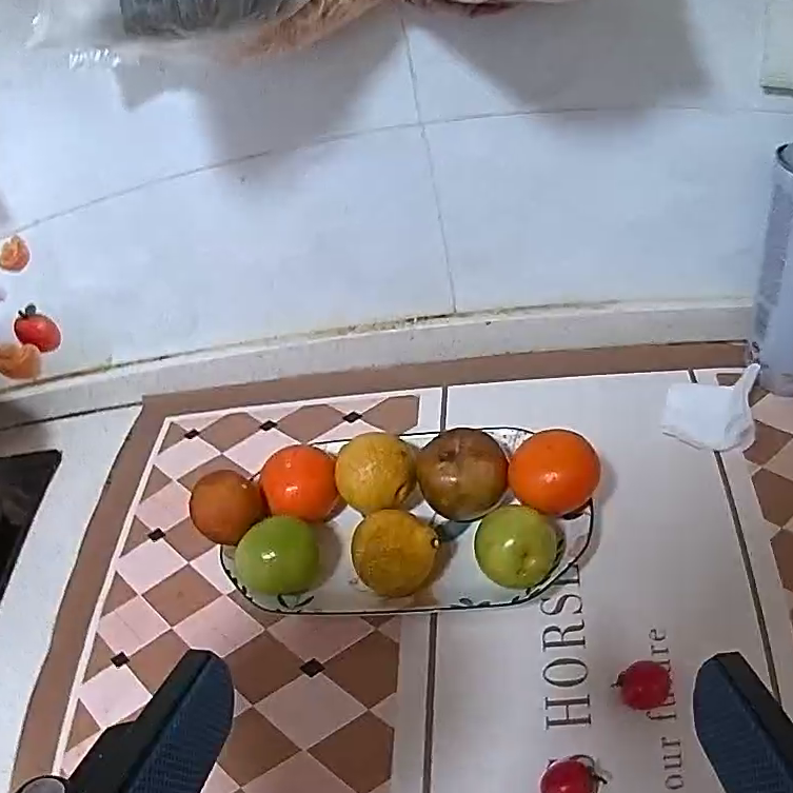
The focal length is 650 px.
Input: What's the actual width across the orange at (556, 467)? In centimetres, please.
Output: 5.9 centimetres.
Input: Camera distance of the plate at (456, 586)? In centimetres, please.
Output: 44.8 centimetres.
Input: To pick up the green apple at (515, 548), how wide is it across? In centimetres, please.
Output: 5.4 centimetres.
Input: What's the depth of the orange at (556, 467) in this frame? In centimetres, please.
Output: 42.8 centimetres.
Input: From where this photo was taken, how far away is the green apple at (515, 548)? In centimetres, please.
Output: 40.7 centimetres.
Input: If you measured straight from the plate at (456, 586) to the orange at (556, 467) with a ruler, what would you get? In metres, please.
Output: 0.107 metres.
